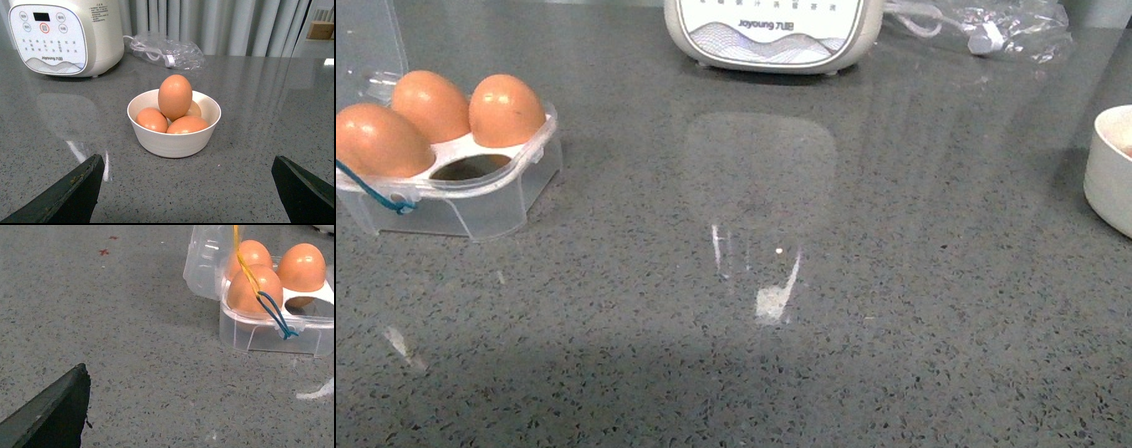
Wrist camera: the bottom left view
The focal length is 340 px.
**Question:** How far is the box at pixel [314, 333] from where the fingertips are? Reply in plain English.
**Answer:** Distance from the claw tips to the box at pixel [314, 333] is estimated at 165 millimetres.

